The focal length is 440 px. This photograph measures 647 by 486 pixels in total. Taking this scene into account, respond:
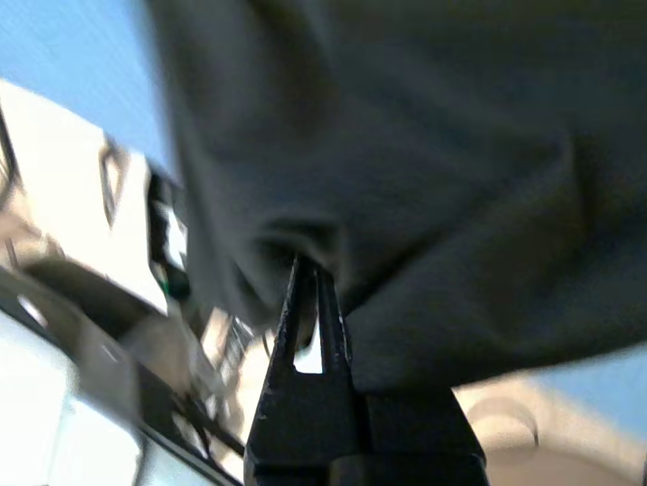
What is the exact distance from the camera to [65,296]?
376 mm

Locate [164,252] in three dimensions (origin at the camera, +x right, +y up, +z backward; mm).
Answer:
(-274, -15, -724)

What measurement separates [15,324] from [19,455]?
0.317 ft

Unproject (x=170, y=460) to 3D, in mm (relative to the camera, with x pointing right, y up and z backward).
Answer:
(-90, -128, -249)

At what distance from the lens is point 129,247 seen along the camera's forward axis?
704 millimetres

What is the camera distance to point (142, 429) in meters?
0.258

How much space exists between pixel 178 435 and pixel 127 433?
0.100 feet

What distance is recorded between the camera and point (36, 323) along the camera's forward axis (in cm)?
30.3

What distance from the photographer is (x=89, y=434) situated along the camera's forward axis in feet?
0.821

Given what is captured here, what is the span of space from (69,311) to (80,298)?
56 millimetres

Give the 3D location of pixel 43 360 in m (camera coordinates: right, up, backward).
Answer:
(-0.190, -0.079, -0.280)

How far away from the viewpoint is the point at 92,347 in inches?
11.87

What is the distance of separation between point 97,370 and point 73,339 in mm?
38

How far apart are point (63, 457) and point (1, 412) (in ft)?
0.169

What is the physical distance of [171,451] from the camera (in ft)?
0.828

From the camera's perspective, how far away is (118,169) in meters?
0.669

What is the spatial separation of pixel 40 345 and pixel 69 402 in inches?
2.13

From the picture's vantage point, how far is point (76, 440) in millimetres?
248
